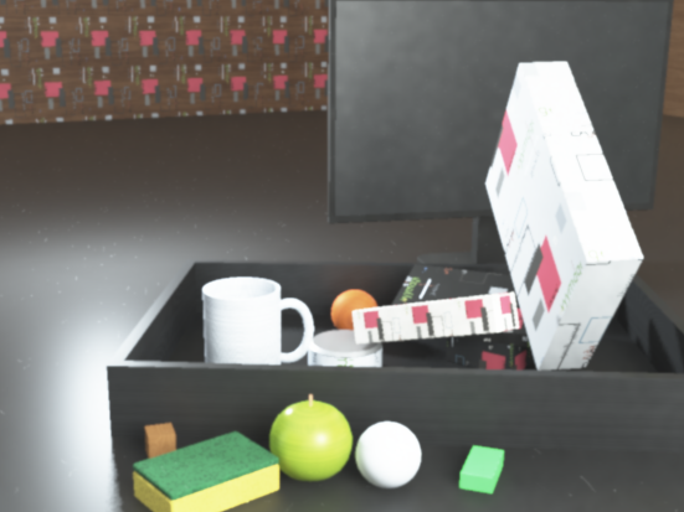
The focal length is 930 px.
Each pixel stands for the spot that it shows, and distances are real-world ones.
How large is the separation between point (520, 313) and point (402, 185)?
414 millimetres

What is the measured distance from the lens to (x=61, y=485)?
81.2 centimetres

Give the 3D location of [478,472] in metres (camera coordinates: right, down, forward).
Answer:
(0.119, 0.190, 0.811)

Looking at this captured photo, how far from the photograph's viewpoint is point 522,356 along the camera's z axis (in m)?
1.074

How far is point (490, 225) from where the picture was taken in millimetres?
1502

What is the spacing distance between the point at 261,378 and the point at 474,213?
27.04 inches

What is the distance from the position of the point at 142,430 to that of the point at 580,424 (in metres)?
0.423

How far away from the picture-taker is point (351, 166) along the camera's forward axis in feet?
4.643

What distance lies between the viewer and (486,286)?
3.754 ft

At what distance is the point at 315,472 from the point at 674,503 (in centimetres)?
30.7

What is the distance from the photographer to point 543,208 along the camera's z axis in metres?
0.960

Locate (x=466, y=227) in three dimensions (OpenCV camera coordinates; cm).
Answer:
(24.2, -5.6, 181.5)

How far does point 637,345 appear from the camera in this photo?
1.164 metres

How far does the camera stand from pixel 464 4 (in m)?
1.392

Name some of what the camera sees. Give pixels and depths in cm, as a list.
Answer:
- sponge [205, 479]: 76.2 cm
- ball [387, 455]: 78.7 cm
- block [482, 469]: 81.8 cm
- cube [159, 439]: 85.4 cm
